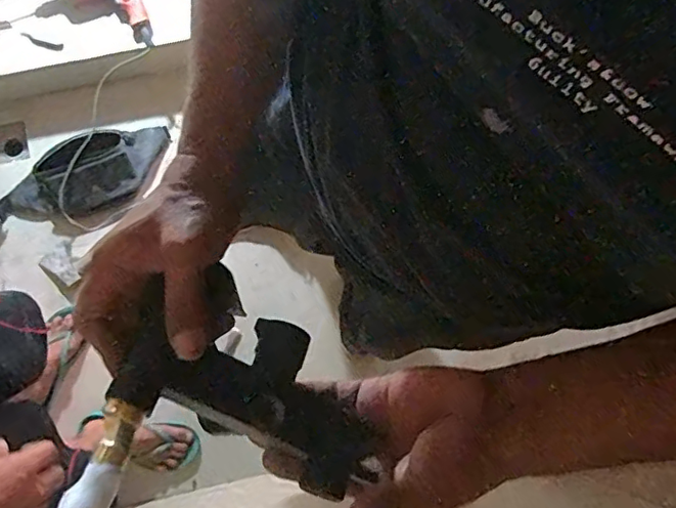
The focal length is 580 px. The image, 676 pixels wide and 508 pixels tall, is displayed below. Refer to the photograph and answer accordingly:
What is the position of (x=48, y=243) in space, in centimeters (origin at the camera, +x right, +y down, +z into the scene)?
(-69.1, -2.6, 130.1)

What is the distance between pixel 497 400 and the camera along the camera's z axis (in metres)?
0.39

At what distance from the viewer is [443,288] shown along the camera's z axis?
0.42m

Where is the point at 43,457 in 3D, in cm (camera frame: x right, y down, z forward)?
(-27.1, 18.6, 50.4)

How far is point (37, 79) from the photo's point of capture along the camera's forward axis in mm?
1262

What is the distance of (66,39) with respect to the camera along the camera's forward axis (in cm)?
125.5

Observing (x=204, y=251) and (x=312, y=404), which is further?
(x=312, y=404)

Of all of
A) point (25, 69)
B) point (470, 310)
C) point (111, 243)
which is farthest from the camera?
point (25, 69)

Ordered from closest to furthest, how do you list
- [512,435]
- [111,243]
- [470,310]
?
1. [111,243]
2. [512,435]
3. [470,310]

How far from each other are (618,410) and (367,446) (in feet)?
0.50

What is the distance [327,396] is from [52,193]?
3.580 feet

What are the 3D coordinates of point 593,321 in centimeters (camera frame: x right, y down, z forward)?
(16.0, 4.2, 39.2)

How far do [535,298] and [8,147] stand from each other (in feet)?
4.34

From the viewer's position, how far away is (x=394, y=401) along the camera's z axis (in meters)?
0.41

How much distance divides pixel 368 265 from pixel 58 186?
107.2 centimetres

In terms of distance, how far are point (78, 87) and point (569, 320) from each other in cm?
130.4

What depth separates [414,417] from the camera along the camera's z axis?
40.1 centimetres

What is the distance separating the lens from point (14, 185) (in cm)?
130.5

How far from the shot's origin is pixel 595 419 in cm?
36.8

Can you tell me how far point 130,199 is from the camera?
4.371 feet

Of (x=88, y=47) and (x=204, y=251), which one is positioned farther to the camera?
(x=88, y=47)

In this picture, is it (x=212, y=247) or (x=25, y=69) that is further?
(x=25, y=69)

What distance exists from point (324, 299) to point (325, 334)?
0.299 feet
